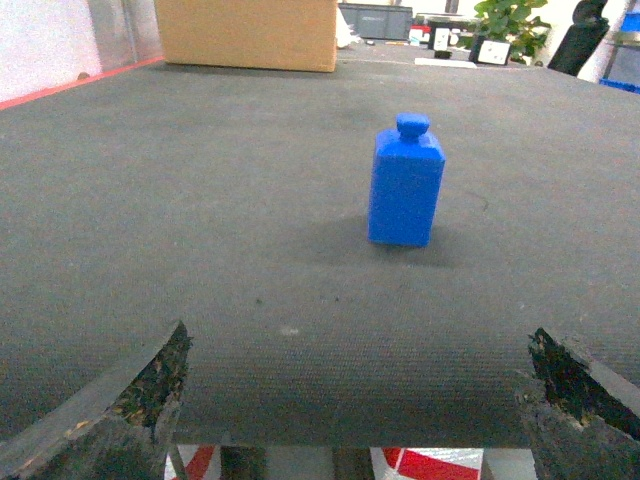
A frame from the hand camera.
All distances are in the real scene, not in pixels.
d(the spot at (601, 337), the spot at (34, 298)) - 13.3 inches
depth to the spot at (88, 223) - 12.5 inches
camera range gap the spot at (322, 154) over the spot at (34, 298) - 9.6 inches
